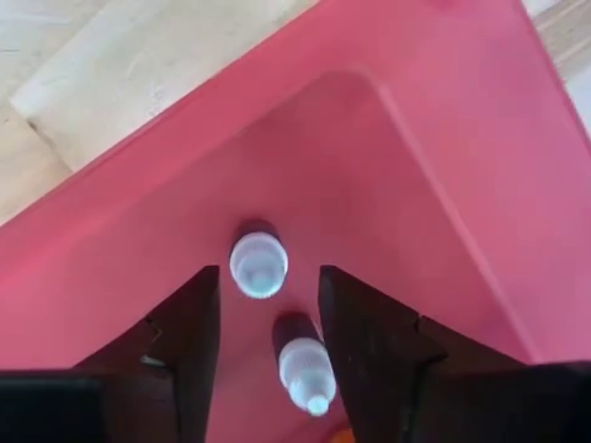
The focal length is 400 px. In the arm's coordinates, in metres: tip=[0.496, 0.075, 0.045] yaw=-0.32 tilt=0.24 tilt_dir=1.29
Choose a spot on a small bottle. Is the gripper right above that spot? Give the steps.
Small bottle: at (299, 350)
Spot straight below the gripper: (275, 277)
Gap right in the picture ≈ 0.008 m
Gap up in the picture ≈ -0.026 m
Picture right, in the arm's axes = (cos(yaw), sin(yaw)) = (cos(-0.32), sin(-0.32)) = (0.949, -0.315)
Picture up, in the arm's axes = (-sin(yaw), cos(yaw)) = (0.315, 0.949)
Move = gap right × picture right + gap up × picture up = 0.008 × (0.949, -0.315) + (-0.026) × (0.315, 0.949) = (-0.001, -0.027) m
New position = tip + move = (0.496, 0.075) + (-0.001, -0.027) = (0.495, 0.048) m
Length of the move = √((-0.001)² + (-0.027)²) = 0.027 m
Lined up (within 0.02 m)? 0.027 ≥ 0.02, so no
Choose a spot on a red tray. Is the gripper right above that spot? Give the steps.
Red tray: at (384, 134)
Spot straight below the gripper: (275, 277)
Gap right in the picture ≈ 0.044 m
Gap up in the picture ≈ 0.045 m
Picture right, in the arm's axes = (cos(yaw), sin(yaw)) = (cos(-0.32), sin(-0.32)) = (0.949, -0.315)
Picture up, in the arm's axes = (-sin(yaw), cos(yaw)) = (0.315, 0.949)
Move = gap right × picture right + gap up × picture up = 0.044 × (0.949, -0.315) + 0.045 × (0.315, 0.949) = (0.056, 0.029) m
New position = tip + move = (0.496, 0.075) + (0.056, 0.029) = (0.552, 0.104) m
Length of the move = √(0.056² + 0.029²) = 0.063 m
Lined up (within 0.02 m)? 0.063 ≥ 0.02, so no
